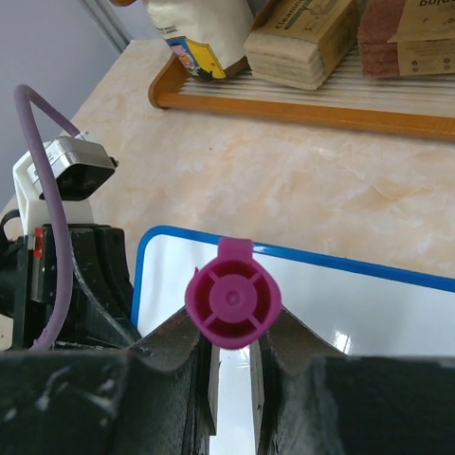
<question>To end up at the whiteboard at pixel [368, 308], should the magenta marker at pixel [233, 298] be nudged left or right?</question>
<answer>right</answer>
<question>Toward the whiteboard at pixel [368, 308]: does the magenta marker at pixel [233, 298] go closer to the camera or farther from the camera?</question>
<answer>farther</answer>
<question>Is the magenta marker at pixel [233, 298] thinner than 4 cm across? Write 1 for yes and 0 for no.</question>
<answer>1</answer>
